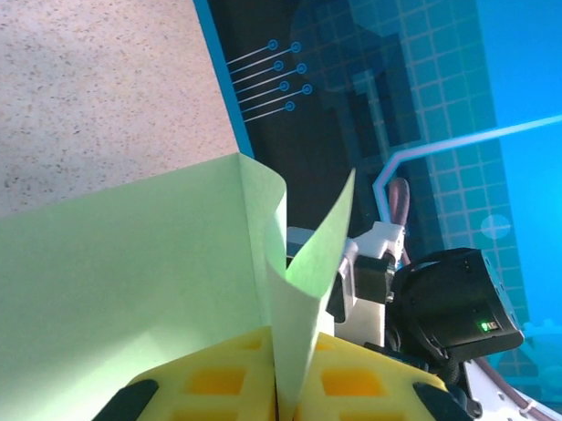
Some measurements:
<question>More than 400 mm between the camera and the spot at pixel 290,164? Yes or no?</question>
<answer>Yes</answer>
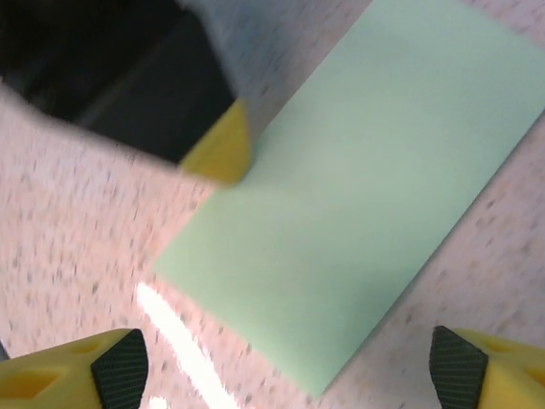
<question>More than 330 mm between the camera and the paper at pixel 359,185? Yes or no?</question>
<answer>No</answer>
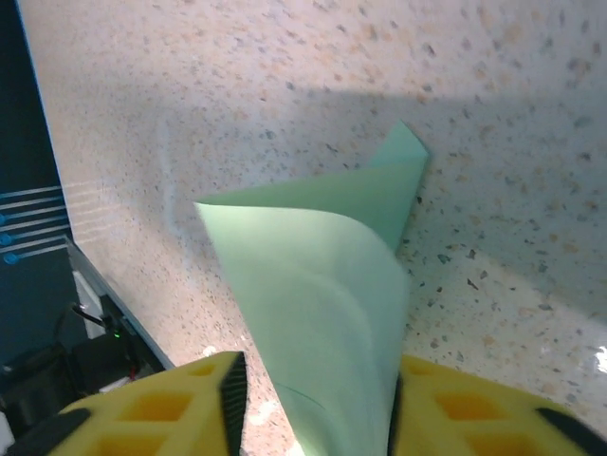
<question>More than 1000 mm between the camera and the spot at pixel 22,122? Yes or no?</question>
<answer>No</answer>
